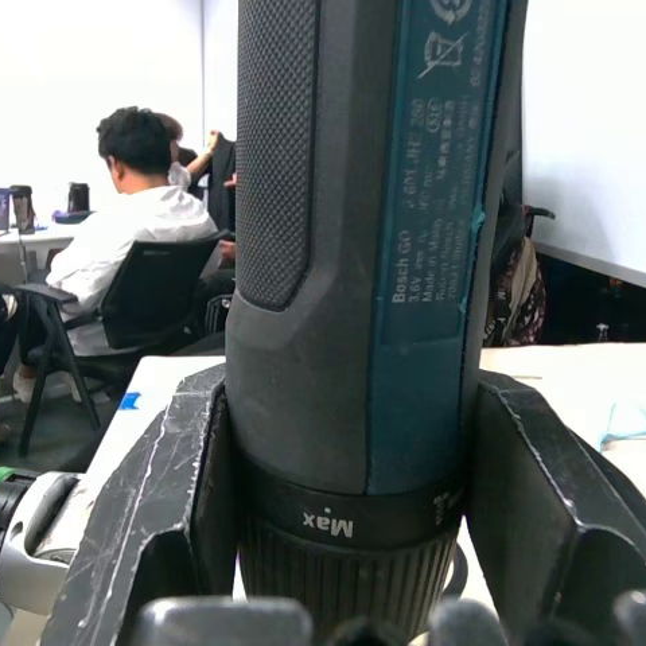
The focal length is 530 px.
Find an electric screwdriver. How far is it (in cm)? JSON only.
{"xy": [373, 111], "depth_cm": 5.7}
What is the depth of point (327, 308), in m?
0.06
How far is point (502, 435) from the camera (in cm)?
7.1
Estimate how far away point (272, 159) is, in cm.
6.3
